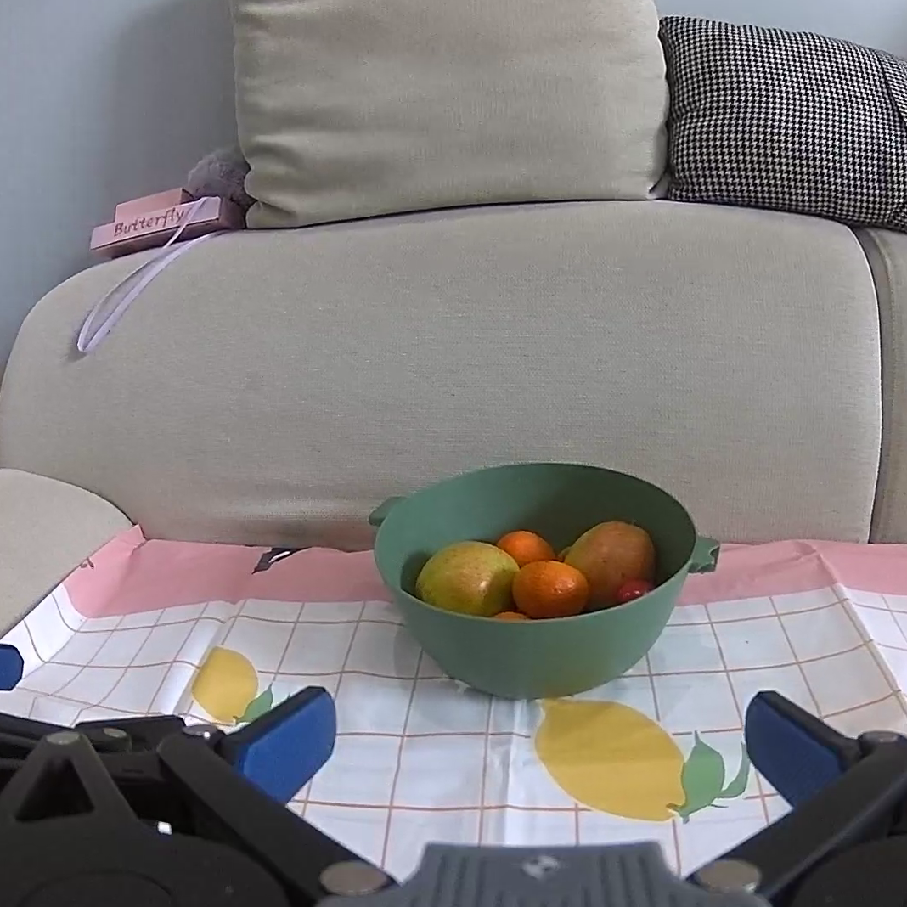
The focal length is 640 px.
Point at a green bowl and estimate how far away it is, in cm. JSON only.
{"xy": [521, 660], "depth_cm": 32.2}
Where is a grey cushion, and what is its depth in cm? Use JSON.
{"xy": [804, 123], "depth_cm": 46.0}
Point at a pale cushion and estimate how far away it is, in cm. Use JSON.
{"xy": [393, 92], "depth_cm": 45.4}
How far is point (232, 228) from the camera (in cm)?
56.3
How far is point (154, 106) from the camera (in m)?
0.546
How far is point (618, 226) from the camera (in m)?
0.500
